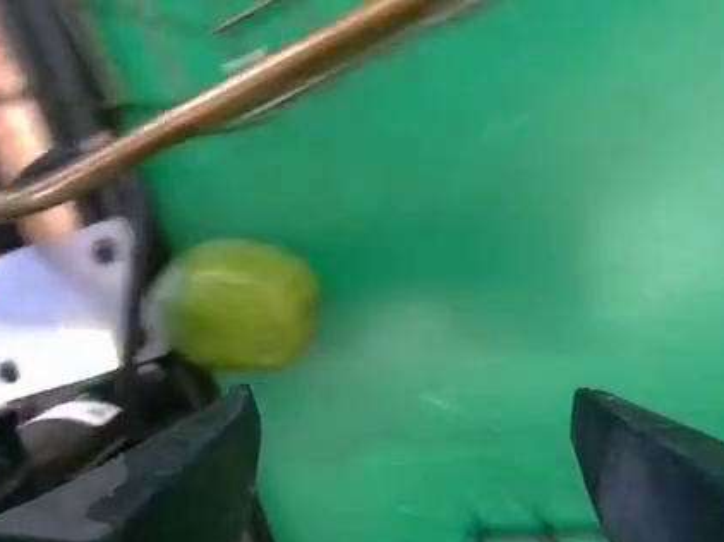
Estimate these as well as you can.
depth of the pale yellow-green round fruit located at column 235, row 290 - 183 mm
gripper opening for the pale yellow-green round fruit located at column 235, row 290 - 54 mm
